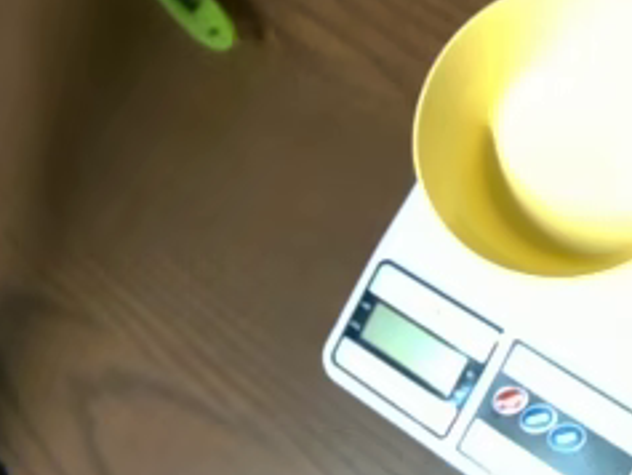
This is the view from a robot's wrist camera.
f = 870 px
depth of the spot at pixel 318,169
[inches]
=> Looks like 17.8 in.
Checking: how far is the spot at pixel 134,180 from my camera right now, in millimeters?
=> Looks like 505 mm.
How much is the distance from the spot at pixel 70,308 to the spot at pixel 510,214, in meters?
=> 0.268 m or so.
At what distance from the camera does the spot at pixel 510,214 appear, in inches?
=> That's 13.9 in.
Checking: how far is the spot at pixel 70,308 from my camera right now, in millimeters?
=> Close to 506 mm.
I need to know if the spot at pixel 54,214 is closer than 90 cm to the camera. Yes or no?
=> yes
